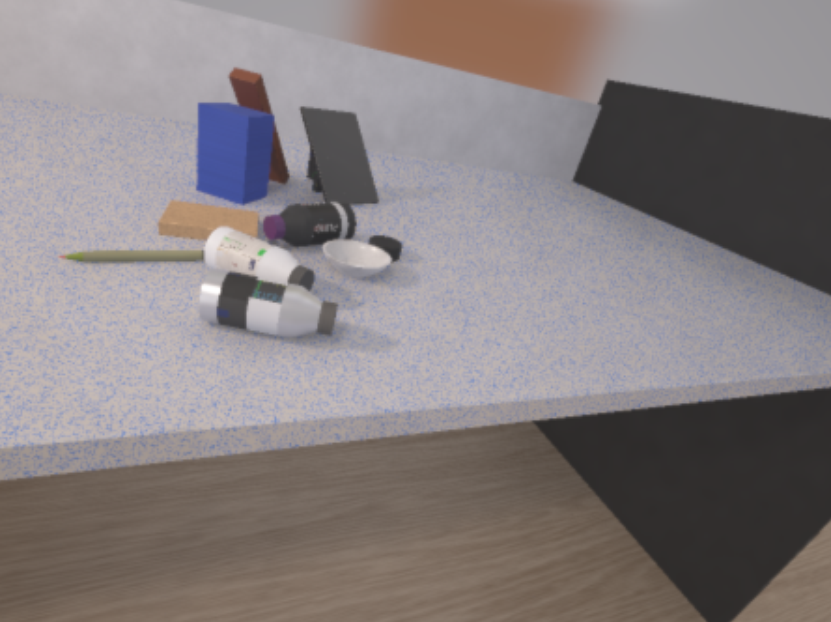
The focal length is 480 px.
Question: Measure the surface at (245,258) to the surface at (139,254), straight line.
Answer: 5 in

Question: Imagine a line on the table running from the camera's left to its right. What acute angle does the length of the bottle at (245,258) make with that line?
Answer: 22 deg

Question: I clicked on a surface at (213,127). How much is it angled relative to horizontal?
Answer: 90 deg

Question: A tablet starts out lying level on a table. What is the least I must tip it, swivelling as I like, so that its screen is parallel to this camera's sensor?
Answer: 64 deg

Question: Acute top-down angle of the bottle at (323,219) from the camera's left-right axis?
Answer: 46 deg

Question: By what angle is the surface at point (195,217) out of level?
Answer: 1 deg

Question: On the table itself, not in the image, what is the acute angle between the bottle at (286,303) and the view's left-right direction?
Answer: 1 deg

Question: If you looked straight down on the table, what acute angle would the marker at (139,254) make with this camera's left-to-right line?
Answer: 33 deg

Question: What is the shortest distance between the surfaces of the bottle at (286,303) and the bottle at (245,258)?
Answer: 1 in

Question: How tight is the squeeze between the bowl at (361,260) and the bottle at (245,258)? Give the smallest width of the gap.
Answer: 2 in

